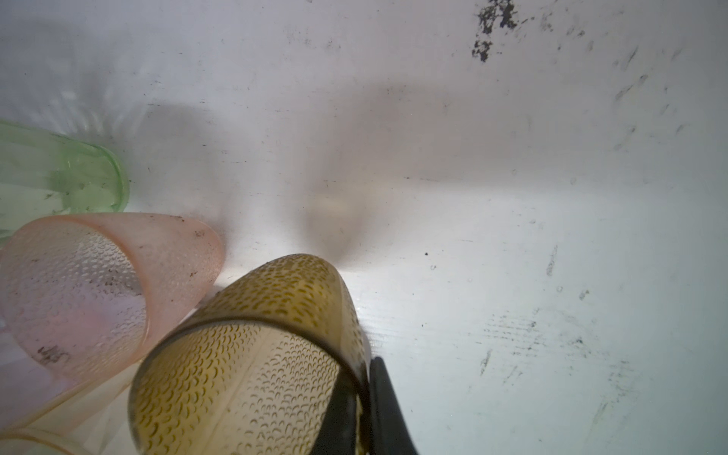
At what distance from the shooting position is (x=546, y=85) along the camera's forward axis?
0.545ft

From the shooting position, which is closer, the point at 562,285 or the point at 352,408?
the point at 352,408

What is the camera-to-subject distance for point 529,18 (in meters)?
0.162

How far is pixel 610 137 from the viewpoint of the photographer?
169 millimetres

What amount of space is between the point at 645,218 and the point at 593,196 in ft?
0.128

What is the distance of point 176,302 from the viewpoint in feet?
0.435

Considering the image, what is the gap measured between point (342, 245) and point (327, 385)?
85mm

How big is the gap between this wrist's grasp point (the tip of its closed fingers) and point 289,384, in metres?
0.053

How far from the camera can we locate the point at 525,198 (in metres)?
0.176

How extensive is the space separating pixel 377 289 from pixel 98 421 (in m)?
0.159

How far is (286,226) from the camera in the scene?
7.28 inches

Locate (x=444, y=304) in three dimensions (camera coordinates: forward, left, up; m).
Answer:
(0.189, -0.060, -0.056)

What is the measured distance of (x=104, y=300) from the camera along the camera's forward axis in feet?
0.507

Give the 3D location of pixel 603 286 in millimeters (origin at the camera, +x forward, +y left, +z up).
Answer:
(182, -172, -42)

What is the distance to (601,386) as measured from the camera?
19.4 cm

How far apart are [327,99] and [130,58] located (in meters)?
0.138

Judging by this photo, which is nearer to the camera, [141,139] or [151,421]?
[151,421]

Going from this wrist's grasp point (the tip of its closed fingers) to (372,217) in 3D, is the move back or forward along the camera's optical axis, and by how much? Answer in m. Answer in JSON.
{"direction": "forward", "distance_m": 0.087}

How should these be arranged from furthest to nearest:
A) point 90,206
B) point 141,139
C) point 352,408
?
point 141,139 → point 90,206 → point 352,408

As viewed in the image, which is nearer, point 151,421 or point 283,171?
point 151,421

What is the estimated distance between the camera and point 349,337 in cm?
8.4

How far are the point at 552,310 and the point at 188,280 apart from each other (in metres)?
0.241

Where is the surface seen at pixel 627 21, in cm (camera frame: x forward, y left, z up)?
(15.9, -16.5, 11.8)

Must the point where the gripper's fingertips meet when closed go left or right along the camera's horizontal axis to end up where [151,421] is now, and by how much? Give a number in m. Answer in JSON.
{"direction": "left", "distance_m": 0.065}

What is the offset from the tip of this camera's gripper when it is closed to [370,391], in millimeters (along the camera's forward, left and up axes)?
(-17, -3, 3)

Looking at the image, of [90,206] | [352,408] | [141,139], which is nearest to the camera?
[352,408]

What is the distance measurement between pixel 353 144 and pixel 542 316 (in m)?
0.180
